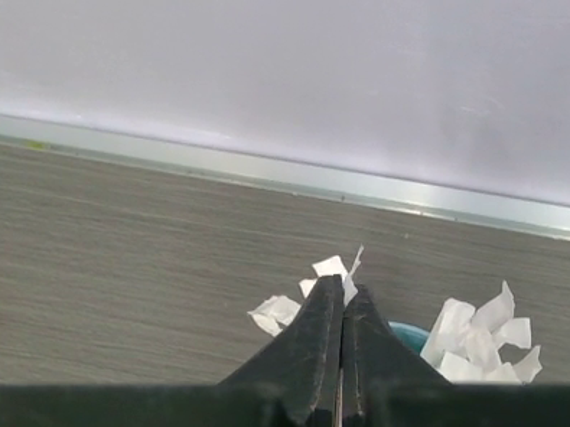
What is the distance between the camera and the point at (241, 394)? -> 0.036 m
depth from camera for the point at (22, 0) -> 0.423 m
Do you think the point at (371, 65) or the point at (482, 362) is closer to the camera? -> The point at (482, 362)
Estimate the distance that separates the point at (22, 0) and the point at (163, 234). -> 0.203 m
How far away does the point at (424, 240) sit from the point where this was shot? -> 0.457 m
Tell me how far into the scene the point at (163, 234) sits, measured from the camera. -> 0.505 m
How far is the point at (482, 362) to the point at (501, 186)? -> 0.286 m
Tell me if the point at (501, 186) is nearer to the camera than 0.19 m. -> No
